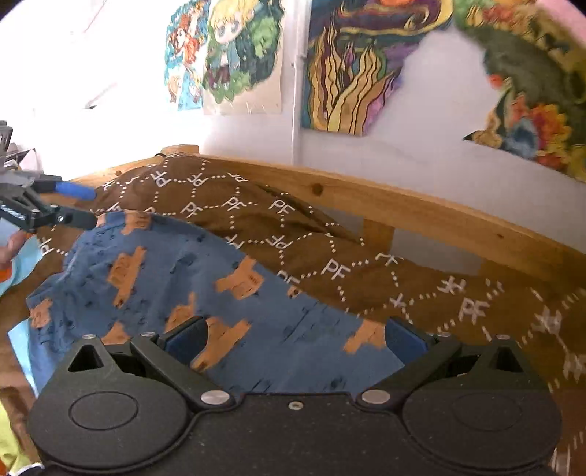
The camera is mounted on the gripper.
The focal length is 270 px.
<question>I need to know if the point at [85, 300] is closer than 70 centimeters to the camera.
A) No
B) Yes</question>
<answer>B) Yes</answer>
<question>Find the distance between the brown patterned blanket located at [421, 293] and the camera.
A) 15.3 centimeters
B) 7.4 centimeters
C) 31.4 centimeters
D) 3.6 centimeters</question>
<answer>C) 31.4 centimeters</answer>
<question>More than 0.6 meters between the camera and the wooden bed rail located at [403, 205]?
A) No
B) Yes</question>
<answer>A) No</answer>
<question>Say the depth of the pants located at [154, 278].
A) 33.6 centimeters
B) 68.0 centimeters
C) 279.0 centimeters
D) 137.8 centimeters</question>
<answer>A) 33.6 centimeters</answer>
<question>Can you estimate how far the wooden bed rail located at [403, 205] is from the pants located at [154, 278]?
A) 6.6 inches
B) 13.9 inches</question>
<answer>B) 13.9 inches</answer>
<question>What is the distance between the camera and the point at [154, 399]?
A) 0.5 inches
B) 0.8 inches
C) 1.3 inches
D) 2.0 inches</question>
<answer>D) 2.0 inches</answer>
